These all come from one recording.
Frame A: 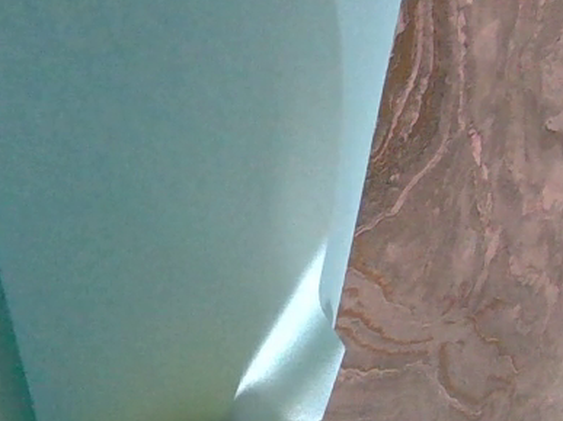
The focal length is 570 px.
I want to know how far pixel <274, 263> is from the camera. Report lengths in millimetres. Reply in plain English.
Around 86 millimetres.
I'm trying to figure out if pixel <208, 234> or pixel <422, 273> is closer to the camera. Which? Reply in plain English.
I'd say pixel <208, 234>.
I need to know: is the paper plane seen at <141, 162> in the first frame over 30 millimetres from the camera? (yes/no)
yes
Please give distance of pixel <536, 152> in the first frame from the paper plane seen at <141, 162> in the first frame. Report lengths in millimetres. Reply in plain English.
It's about 115 millimetres.
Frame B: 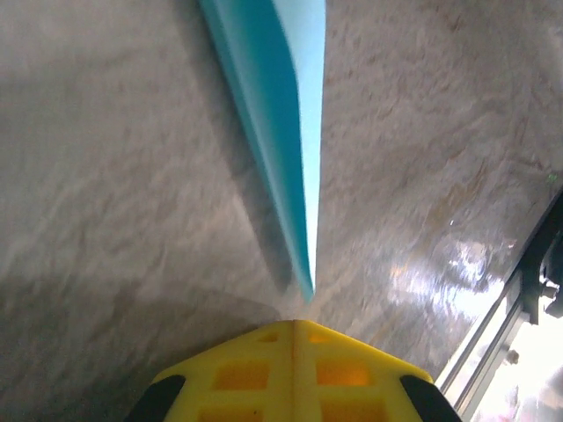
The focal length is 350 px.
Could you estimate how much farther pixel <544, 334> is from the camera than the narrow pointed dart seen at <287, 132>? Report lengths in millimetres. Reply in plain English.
Roughly 212 millimetres.
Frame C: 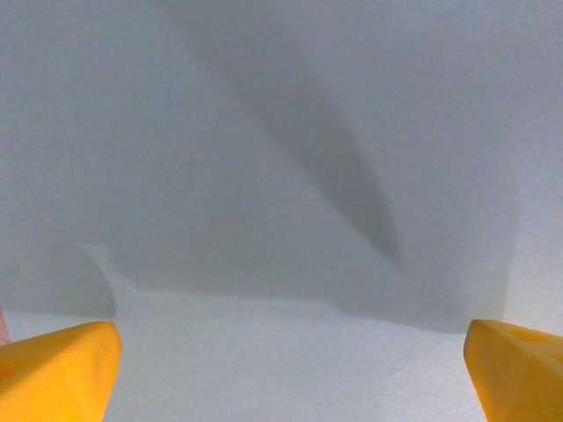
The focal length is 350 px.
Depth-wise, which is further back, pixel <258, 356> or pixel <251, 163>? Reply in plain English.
Pixel <258, 356> is deeper.
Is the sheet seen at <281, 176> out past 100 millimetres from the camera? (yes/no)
no
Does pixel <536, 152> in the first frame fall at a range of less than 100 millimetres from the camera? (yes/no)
no
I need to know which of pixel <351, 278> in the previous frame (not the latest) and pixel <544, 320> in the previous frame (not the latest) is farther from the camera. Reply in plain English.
That would be pixel <544, 320> in the previous frame (not the latest).
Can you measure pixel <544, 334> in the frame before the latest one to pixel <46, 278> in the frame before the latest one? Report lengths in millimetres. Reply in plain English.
Estimated: 352 millimetres.
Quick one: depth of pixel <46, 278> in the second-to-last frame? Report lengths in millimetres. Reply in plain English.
It's about 56 millimetres away.
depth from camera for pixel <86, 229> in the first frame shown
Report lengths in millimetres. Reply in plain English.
Somewhere near 62 millimetres.
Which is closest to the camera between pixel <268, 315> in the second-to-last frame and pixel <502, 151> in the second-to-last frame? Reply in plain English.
pixel <268, 315> in the second-to-last frame
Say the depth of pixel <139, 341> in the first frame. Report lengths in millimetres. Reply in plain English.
I'd estimate 71 millimetres.
